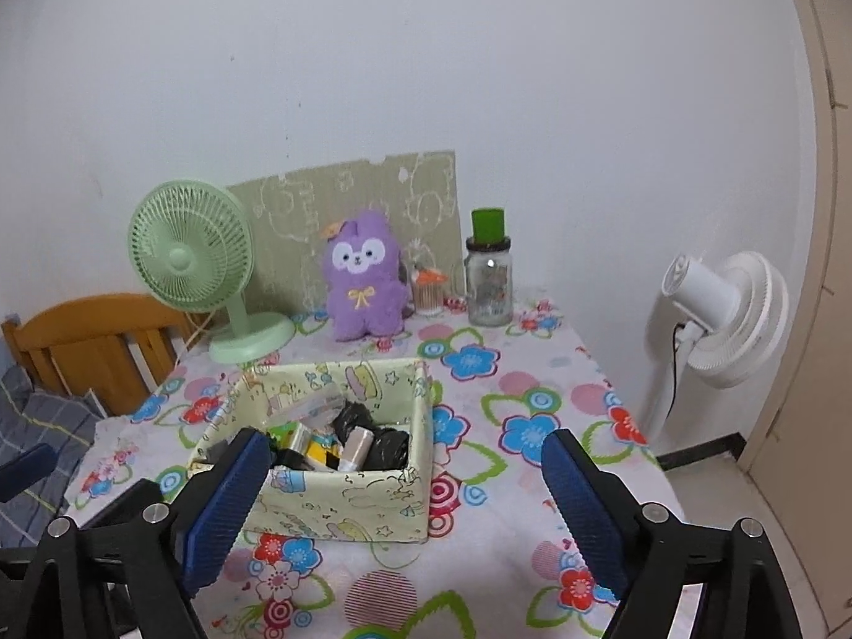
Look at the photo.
Prompt: Getting the cartoon-print storage box at column 370, row 505 to the green desk fan at column 189, row 231 means moving it which way on screen, right or left?
Response: left

Prompt: From this view, does the purple plush toy at column 367, row 295 appear narrower than 20 cm? (Y/N)
Response: Y

Prompt: With the cartoon-print storage box at column 370, row 505 as the fixed target, is the green desk fan at column 189, row 231 moved down or up in the image?
Response: down

Prompt: Which way, closer to the camera or farther from it, must the green desk fan at column 189, row 231 be carried to arrive at the cartoon-print storage box at column 370, row 505?
Response: closer

Prompt: Which way across the photo must the purple plush toy at column 367, row 295 be dragged so that it reaches the green desk fan at column 189, row 231? Answer right or left.
Response: left

Prompt: The cartoon-print storage box at column 370, row 505 stays where it is. Does the purple plush toy at column 367, row 295 need to move up or down in the image to get there?
Response: down

Prompt: Is the cartoon-print storage box at column 370, row 505 positioned nearer to the camera than the purple plush toy at column 367, row 295, or farther away from it? Answer with closer or farther.
Response: closer

